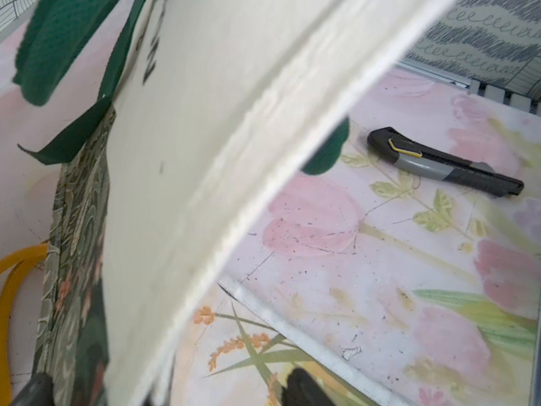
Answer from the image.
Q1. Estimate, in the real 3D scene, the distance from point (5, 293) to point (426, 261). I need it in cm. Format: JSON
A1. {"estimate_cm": 41.4}

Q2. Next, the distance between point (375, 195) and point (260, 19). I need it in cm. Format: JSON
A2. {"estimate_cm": 38.6}

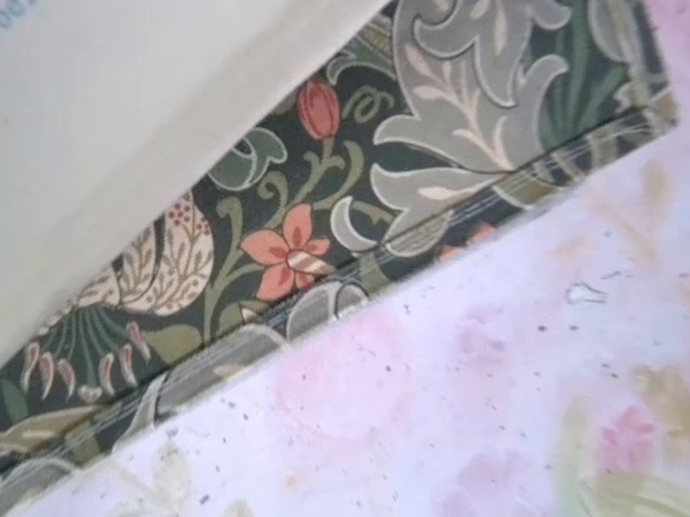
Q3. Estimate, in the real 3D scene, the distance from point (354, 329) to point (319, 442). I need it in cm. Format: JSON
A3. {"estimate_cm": 4.4}

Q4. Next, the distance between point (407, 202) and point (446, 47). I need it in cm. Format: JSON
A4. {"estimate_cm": 4.5}

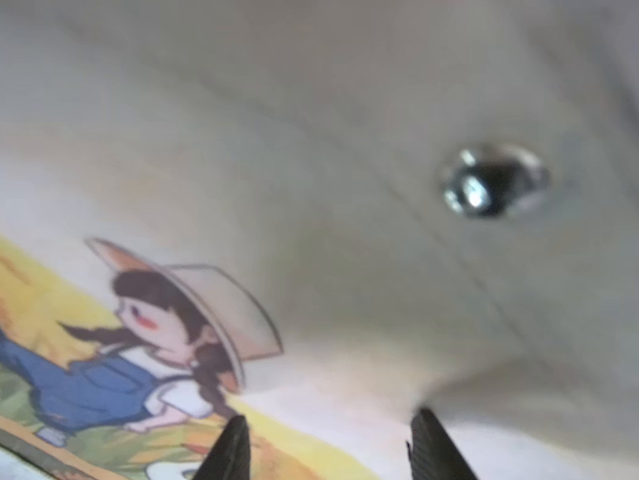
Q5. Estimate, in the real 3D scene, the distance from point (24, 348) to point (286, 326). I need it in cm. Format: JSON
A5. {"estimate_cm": 8.4}

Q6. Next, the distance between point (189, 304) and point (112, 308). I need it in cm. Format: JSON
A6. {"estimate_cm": 2.2}

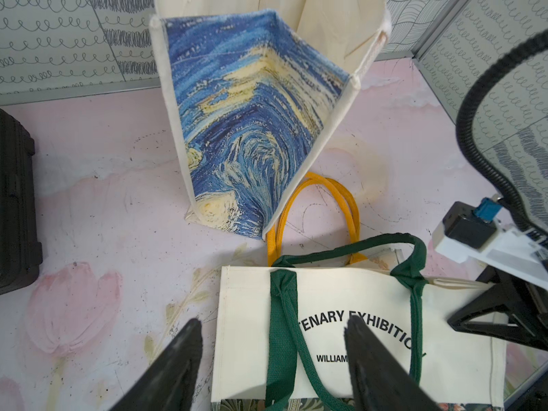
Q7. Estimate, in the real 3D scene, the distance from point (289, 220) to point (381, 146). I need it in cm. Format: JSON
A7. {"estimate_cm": 28.4}

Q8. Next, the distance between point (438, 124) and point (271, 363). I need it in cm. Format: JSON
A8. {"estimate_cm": 64.2}

